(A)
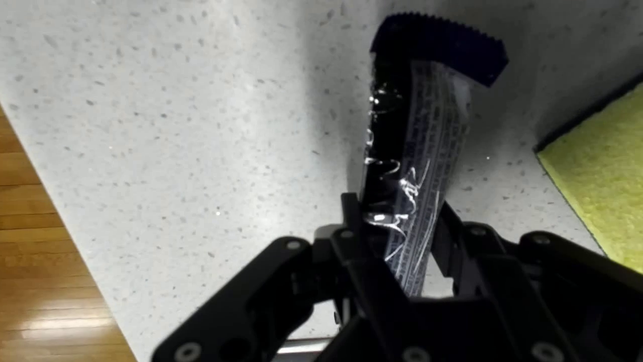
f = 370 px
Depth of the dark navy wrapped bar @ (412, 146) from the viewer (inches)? 5.4 inches
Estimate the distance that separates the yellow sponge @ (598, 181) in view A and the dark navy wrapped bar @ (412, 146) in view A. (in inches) 3.3 inches
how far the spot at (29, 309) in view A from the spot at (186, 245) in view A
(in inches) 73.3 inches
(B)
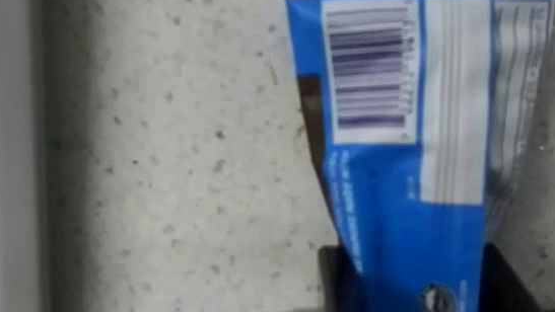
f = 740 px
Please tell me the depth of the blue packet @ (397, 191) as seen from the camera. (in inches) 5.7 inches
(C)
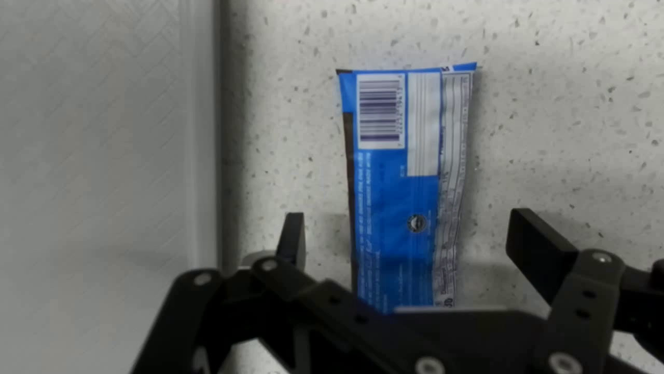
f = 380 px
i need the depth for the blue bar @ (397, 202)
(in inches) 6.2 inches
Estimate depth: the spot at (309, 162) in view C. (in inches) 6.8 inches
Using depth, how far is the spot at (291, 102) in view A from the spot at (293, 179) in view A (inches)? 1.5 inches
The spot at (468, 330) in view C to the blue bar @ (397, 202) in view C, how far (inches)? 3.0 inches
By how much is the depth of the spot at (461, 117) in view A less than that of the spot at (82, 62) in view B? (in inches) 1.4 inches
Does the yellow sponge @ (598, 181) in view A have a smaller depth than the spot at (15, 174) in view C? yes
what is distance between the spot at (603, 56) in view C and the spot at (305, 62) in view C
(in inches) 4.8 inches
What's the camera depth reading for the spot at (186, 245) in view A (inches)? 7.8 inches
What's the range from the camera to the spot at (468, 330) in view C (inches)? 3.4 inches
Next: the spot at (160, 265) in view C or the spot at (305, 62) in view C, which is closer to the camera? the spot at (305, 62) in view C
